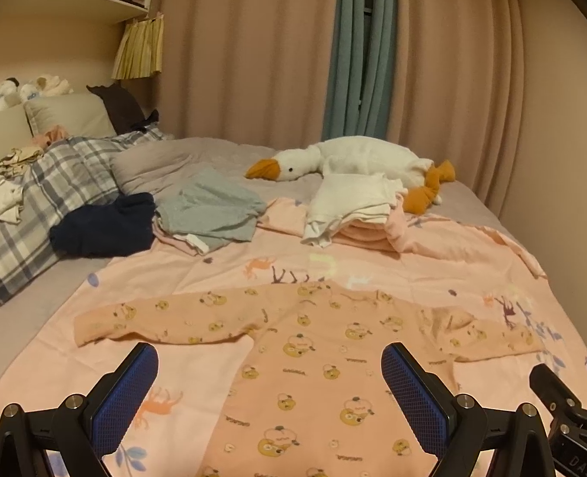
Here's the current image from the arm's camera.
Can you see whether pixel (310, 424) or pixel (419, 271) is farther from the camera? pixel (419, 271)
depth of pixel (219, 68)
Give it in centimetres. 130
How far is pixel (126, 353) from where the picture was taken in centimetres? 33
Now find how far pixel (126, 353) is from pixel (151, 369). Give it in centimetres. 34
